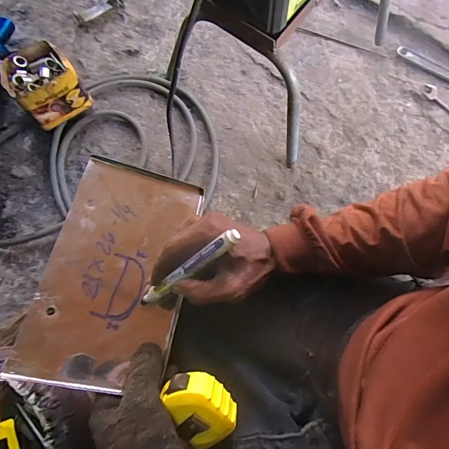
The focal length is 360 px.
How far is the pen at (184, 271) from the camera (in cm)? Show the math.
Opposite edges: (142, 304), (238, 232)
True size across the view ≈ 11.6 cm
Size in the image = √((238 − 142)² + (304 − 232)²) = 120 px
Depth = focal length × true size / size in the image = 360 × 11.6 / 120 = 34.8 cm
